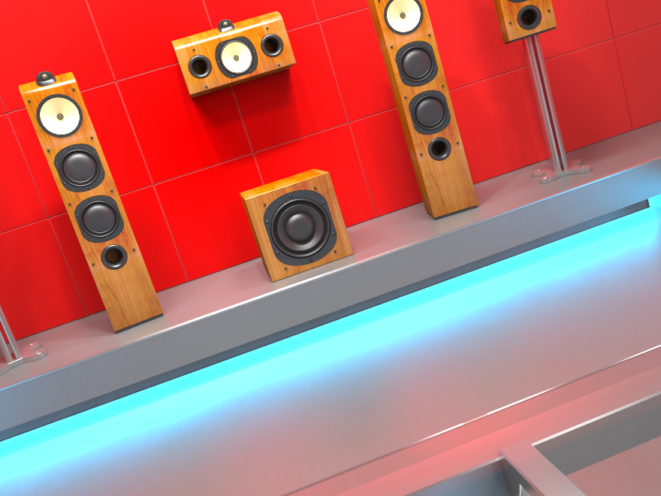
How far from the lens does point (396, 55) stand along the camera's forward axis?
2787 mm

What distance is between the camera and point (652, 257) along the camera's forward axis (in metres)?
2.43

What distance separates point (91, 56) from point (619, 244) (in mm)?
2436

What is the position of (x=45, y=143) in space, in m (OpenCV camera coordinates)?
(-1.08, -0.39, 2.53)

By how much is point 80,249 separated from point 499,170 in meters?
2.14

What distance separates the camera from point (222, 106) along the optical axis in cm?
318

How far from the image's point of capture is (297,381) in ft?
7.59

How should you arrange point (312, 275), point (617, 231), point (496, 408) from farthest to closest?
point (617, 231)
point (312, 275)
point (496, 408)

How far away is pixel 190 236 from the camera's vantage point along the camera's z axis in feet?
10.7

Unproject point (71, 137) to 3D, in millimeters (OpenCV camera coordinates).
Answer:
(-993, -422, 2563)

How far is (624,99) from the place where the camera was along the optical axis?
358 cm

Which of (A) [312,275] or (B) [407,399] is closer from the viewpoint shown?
(B) [407,399]

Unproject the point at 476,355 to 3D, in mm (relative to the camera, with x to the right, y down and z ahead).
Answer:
(457, 335, 2082)

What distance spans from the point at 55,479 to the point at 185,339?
0.64 meters

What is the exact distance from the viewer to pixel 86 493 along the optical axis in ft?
6.50

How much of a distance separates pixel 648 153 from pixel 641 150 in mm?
113

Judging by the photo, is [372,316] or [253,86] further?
[253,86]

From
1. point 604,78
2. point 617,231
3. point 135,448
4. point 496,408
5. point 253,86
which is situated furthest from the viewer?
point 604,78

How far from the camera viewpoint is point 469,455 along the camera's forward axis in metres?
0.33

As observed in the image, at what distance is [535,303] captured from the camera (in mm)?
2344

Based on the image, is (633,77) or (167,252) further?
(633,77)

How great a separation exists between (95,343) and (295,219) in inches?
36.7

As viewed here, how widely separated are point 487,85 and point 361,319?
1.48 m
